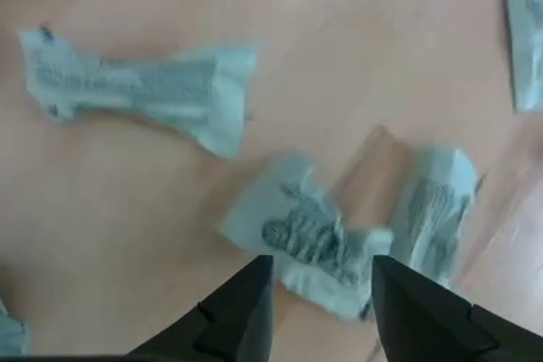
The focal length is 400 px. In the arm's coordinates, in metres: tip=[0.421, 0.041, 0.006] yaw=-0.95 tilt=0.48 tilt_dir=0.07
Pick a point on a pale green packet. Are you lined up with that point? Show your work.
Pale green packet: at (284, 219)
Going straight down, the gripper lands at: (323, 273)
Gap right in the image ≈ -0.012 m
Gap up in the image ≈ 0.016 m
Image right, in the arm's axes = (cos(yaw), sin(yaw)) = (cos(-0.95), sin(-0.95)) = (0.582, -0.813)
Image up, in the arm's axes = (-sin(yaw), cos(yaw)) = (0.813, 0.582)
Move = gap right × image right + gap up × image up = -0.012 × (0.582, -0.813) + 0.016 × (0.813, 0.582) = (0.006, 0.019) m
Target = tip + move = (0.421, 0.041) + (0.006, 0.019) = (0.427, 0.060) m
Length of the move = √(0.006² + 0.019²) = 0.01992 m
Lined up (within 0.02 m)? 0.01992 < 0.02, so yes
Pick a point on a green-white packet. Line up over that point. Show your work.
Green-white packet: at (436, 198)
Going straight down, the gripper lands at: (323, 273)
Gap right in the image ≈ 0.042 m
Gap up in the image ≈ 0.024 m
Image right, in the arm's axes = (cos(yaw), sin(yaw)) = (cos(-0.95), sin(-0.95)) = (0.582, -0.813)
Image up, in the arm's axes = (-sin(yaw), cos(yaw)) = (0.813, 0.582)
Move = gap right × image right + gap up × image up = 0.042 × (0.582, -0.813) + 0.024 × (0.813, 0.582) = (0.044, -0.020) m
Target = tip + move = (0.421, 0.041) + (0.044, -0.020) = (0.465, 0.021) m
Length of the move = √(0.044² + (-0.020)²) = 0.048 m
Lined up before the move (within 0.02 m)? 0.048 ≥ 0.02, so no
